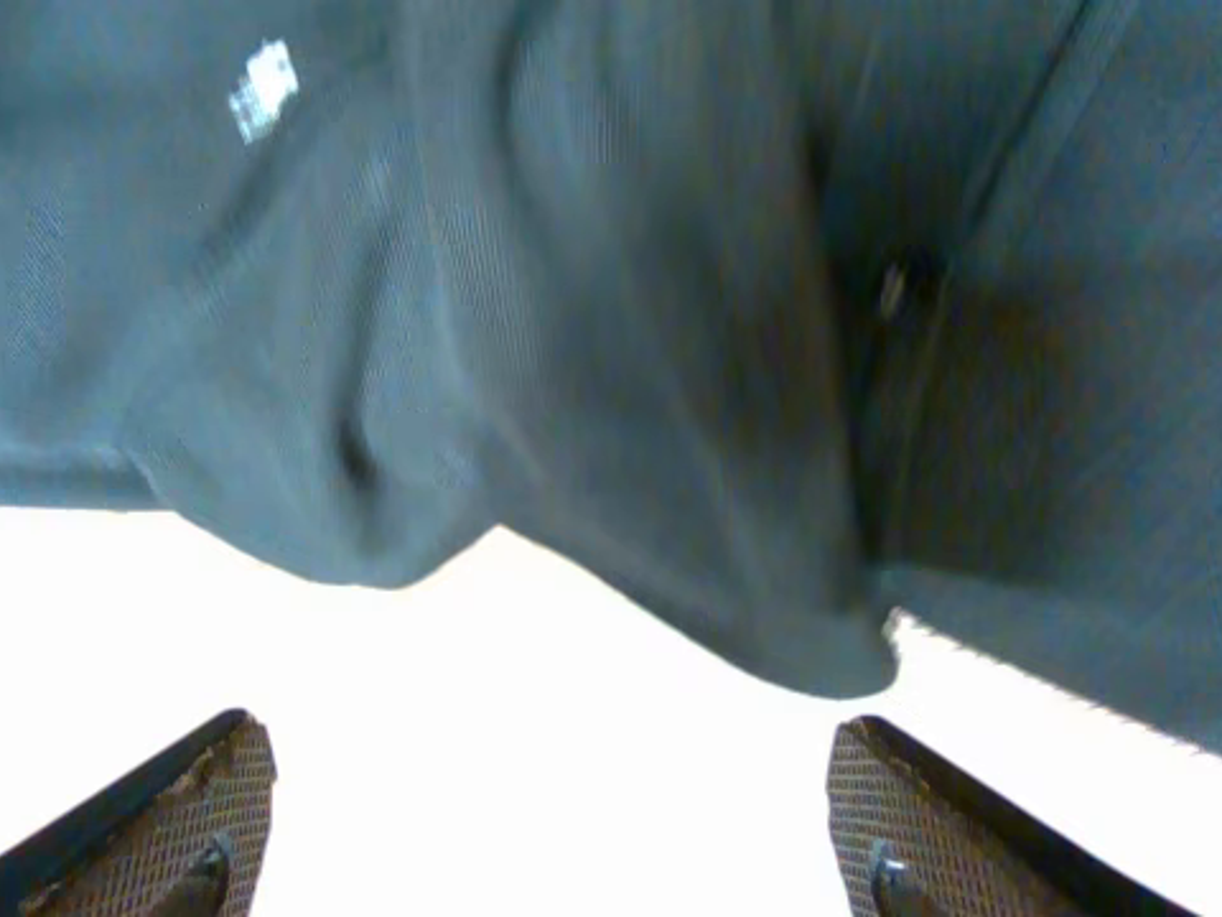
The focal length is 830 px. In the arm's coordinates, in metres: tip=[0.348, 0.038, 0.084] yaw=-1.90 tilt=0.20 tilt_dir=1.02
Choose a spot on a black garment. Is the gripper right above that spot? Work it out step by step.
Black garment: at (378, 332)
Going straight down, the gripper lands at: (624, 482)
Gap right in the picture: about -0.051 m
Gap up in the picture: about 0.027 m
Picture right, in the arm's axes = (cos(yaw), sin(yaw)) = (cos(-1.90), sin(-1.90)) = (-0.323, -0.946)
Picture up, in the arm's axes = (-sin(yaw), cos(yaw)) = (0.946, -0.323)
Move = gap right * picture right + gap up * picture up = -0.051 * (-0.323, -0.946) + 0.027 * (0.946, -0.323) = (0.042, 0.040) m
Goal = tip + move = (0.348, 0.038) + (0.042, 0.040) = (0.390, 0.078) m
Distance to move = sqrt(0.042^2 + 0.040^2) = 0.058 m
Lined up (within 0.02 m)? 0.058 >= 0.02, so no
